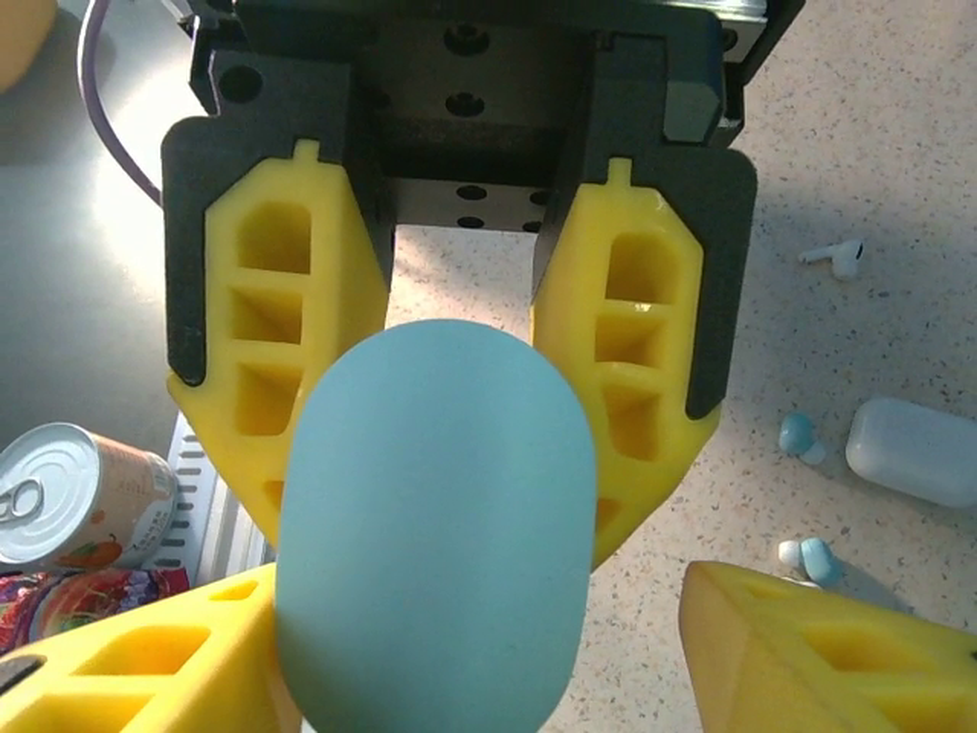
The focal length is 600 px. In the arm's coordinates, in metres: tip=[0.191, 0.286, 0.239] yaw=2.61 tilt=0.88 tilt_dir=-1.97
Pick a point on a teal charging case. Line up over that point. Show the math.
Teal charging case: at (435, 519)
Spot straight below the gripper: (499, 594)
Error right in the image ≈ -0.003 m
Error up in the image ≈ 0.007 m
Image right, in the arm's axes = (cos(yaw), sin(yaw)) = (cos(2.61), sin(2.61)) = (-0.862, 0.507)
Image up, in the arm's axes = (-sin(yaw), cos(yaw)) = (-0.507, -0.862)
Move = error right × image right + error up × image up = -0.003 × (-0.862, 0.507) + 0.007 × (-0.507, -0.862) = (-0.001, -0.008) m
Goal = tip + move = (0.191, 0.286) + (-0.001, -0.008) = (0.190, 0.278) m
Length of the move = √((-0.001)² + (-0.008)²) = 0.008 m
Lined up before the move (within 0.02 m)? 0.008 < 0.02, so yes
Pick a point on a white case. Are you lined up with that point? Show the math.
White case: at (916, 451)
Spot straight below the gripper: (499, 594)
Error right in the image ≈ 0.167 m
Error up in the image ≈ 0.071 m
Image right, in the arm's axes = (cos(yaw), sin(yaw)) = (cos(2.61), sin(2.61)) = (-0.862, 0.507)
Image up, in the arm's axes = (-sin(yaw), cos(yaw)) = (-0.507, -0.862)
Move = error right × image right + error up × image up = 0.167 × (-0.862, 0.507) + 0.071 × (-0.507, -0.862) = (-0.180, 0.023) m
Goal = tip + move = (0.191, 0.286) + (-0.180, 0.023) = (0.011, 0.309) m
Length of the move = √((-0.180)² + 0.023²) = 0.181 m
Lined up (within 0.02 m)? 0.181 ≥ 0.02, so no
